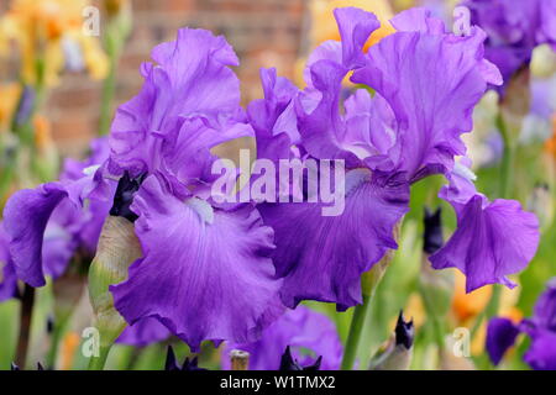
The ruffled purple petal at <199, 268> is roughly 7cm across.
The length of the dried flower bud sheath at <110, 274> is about 5cm.
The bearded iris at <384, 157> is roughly 11cm across.
